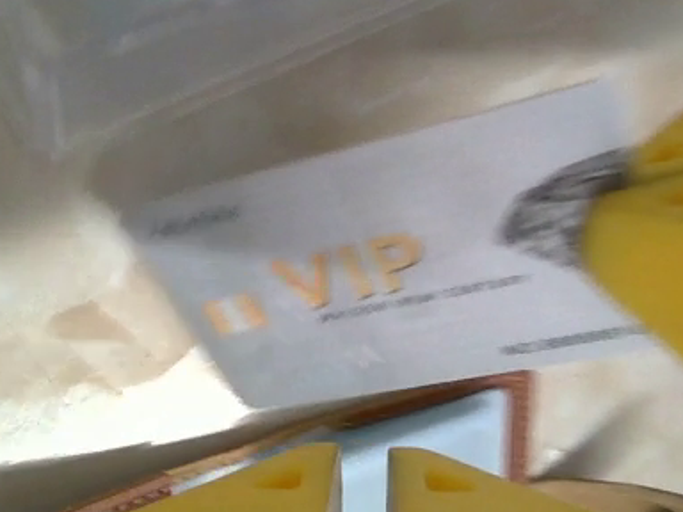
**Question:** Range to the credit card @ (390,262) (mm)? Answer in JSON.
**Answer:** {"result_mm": 124}

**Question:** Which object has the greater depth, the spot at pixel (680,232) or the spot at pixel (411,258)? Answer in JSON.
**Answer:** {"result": "spot at pixel (411,258)"}

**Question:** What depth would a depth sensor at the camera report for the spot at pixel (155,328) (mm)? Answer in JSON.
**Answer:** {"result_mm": 143}

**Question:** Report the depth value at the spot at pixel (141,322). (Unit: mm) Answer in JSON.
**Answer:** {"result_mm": 141}

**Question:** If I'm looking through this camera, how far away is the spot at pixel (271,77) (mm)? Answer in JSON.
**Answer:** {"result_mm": 141}

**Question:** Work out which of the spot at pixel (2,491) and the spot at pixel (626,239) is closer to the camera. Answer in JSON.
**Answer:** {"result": "spot at pixel (626,239)"}

